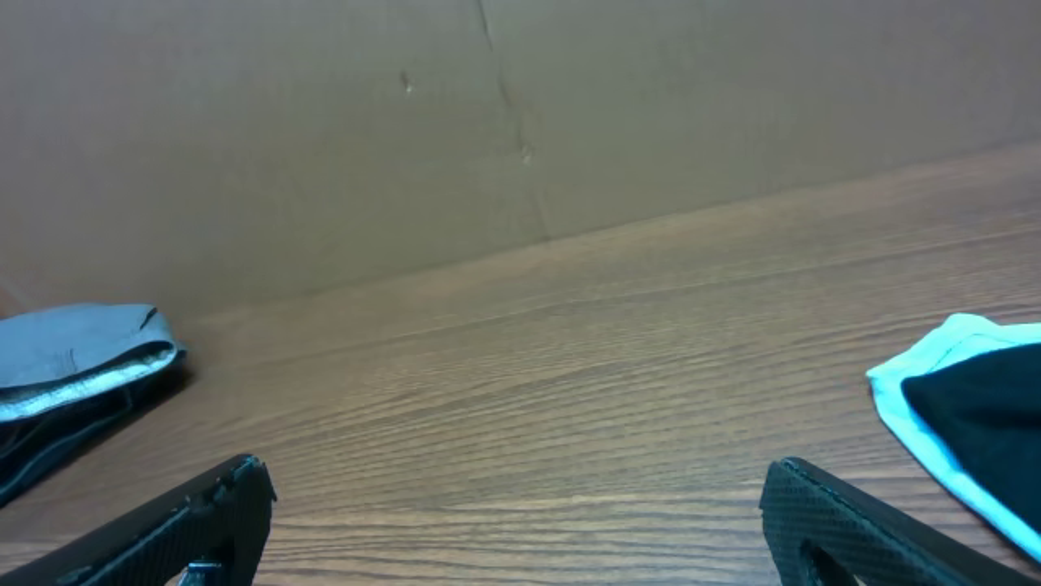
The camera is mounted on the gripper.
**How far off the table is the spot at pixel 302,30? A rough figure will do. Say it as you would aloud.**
Thirty centimetres

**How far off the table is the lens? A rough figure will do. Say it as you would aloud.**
Twenty-five centimetres

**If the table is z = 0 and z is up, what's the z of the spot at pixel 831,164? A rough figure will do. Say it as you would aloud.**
Two centimetres

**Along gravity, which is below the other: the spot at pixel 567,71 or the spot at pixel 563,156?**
The spot at pixel 563,156

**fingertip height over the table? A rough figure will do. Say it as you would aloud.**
Eighteen centimetres

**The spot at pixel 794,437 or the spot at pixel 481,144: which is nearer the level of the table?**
The spot at pixel 794,437

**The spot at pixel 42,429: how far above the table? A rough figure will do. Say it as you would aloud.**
Four centimetres

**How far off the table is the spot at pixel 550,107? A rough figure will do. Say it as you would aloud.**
Fifteen centimetres

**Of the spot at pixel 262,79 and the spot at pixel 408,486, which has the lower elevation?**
The spot at pixel 408,486

